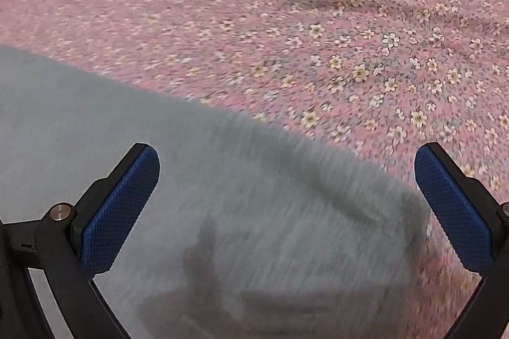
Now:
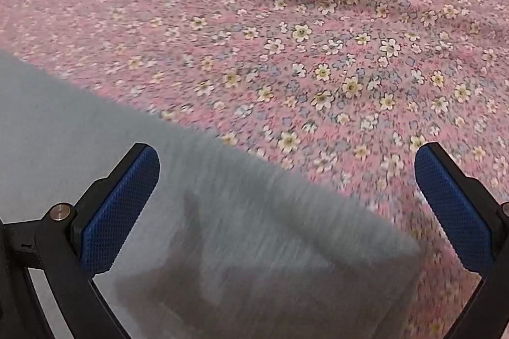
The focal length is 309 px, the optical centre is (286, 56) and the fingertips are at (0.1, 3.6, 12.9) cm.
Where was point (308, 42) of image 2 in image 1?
[322, 38]
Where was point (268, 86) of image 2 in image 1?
[290, 74]
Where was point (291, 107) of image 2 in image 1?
[310, 91]
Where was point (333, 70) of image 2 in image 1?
[344, 59]
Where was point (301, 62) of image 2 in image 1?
[317, 54]
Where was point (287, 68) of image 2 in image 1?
[305, 59]
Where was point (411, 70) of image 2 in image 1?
[409, 58]
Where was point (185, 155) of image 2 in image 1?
[222, 132]
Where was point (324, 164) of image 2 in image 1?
[340, 135]
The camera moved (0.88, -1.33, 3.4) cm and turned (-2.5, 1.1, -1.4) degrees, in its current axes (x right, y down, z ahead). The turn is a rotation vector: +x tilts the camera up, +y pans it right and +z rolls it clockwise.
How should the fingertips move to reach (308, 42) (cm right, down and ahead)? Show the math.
In image 1: (322, 38)
Lens distortion: small
With the camera's turn undone = (322, 38) rotated by (2.5, -1.1, 1.4) degrees = (317, 25)
Disparity in y = 25 - 42 = -17 px
Pixels from centre = 25 - 56 = -31 px
Depth = (focal length × move down - pixels from centre × move ahead) / disparity = (309 × (-1.33) - (-31) × 3.4) / (-17) = (-410.97 - (-105.4)) / (-17) = -305.57 / (-17) = 18.0 cm
Right of the camera = (x - centre x) × depth / focal length = (308 - 286) × 18.0 / 309 = 1.3 cm
Down from the camera = (y - centre y) × depth / focal length = (42 - 56) × 18.0 / 309 = -0.8 cm
From the fingertips = (right, down, depth) - fingertips = (1.3, -0.8, 18.0) - (0.1, 3.6, 12.9) = (1.2, -4.4, 5.1) cm
Between the fingers? no
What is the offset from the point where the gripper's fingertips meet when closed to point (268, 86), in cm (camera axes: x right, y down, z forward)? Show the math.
In image 1: (290, 74)
Lens distortion: small
With the camera's turn undone = (290, 74) rotated by (2.5, -1.1, 1.4) degrees = (284, 61)
Disparity in y = 61 - 86 = -25 px
Pixels from centre = 61 - 56 = 5 px
Depth = (focal length × move down - pixels from centre × move ahead) / disparity = (309 × (-1.33) - 5 × 3.4) / (-25) = (-410.97 - 17) / (-25) = -427.97 / (-25) = 17.1 cm
Right of the camera = (x - centre x) × depth / focal length = (268 - 286) × 17.1 / 309 = -1.0 cm
Down from the camera = (y - centre y) × depth / focal length = (86 - 56) × 17.1 / 309 = 1.7 cm
From the fingertips = (right, down, depth) - fingertips = (-1.0, 1.7, 17.1) - (0.1, 3.6, 12.9) = (-1.1, -1.9, 4.2) cm
Between the fingers? no
